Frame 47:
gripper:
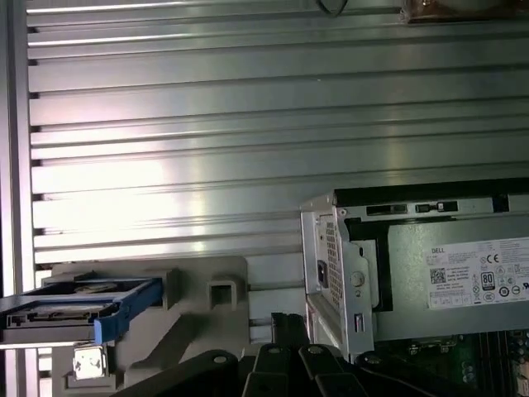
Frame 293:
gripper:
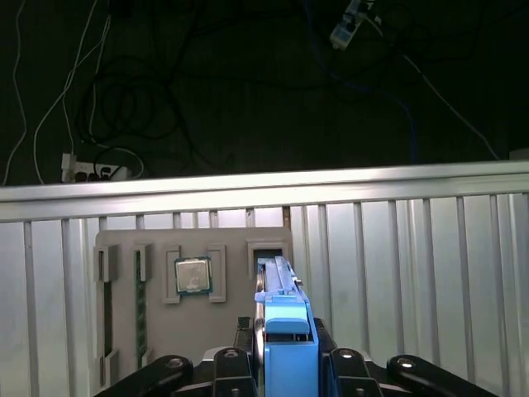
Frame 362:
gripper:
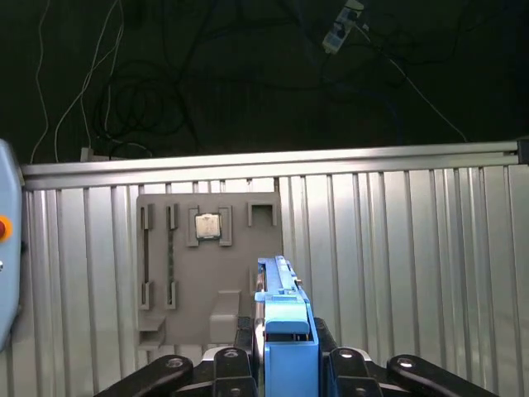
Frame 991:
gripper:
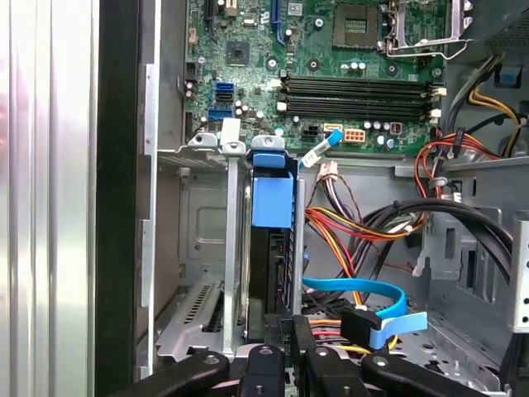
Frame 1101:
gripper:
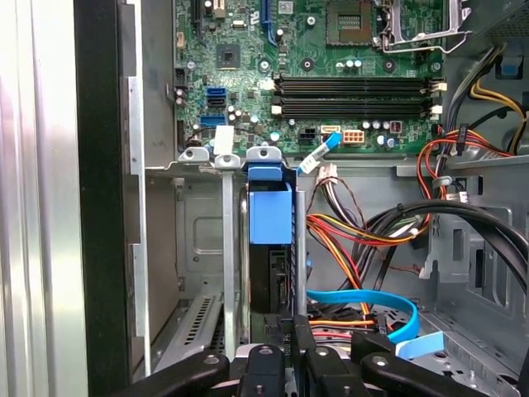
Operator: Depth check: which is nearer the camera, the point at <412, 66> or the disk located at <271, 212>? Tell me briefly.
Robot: Going with the disk located at <271, 212>.
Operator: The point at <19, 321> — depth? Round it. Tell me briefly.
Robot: Estimated at 33 cm.
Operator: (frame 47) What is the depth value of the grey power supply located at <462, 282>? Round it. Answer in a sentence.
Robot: I'd estimate 22 cm.
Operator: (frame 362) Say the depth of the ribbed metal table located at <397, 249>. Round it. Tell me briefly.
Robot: 49 cm from the camera.
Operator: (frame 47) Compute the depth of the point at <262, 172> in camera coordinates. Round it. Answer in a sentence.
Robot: Its depth is about 38 cm.
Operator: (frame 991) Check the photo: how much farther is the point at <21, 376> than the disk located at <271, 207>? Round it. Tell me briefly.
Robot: Something like 17 cm.
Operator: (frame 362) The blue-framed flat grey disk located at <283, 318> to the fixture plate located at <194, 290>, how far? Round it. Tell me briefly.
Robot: approx 37 cm
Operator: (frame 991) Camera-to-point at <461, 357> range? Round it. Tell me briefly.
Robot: About 22 cm.
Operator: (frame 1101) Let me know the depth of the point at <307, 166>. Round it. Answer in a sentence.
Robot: The point at <307, 166> sits about 26 cm away.
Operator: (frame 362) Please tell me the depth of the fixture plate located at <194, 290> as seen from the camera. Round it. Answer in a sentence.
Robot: It's roughly 47 cm from the lens.
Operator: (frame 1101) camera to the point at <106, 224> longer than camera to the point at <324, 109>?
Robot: No
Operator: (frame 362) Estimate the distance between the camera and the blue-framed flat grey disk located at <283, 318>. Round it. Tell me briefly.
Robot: Maybe 13 cm.
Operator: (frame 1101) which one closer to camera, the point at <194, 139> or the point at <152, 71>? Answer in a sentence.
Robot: Pretty sure it's the point at <152, 71>.
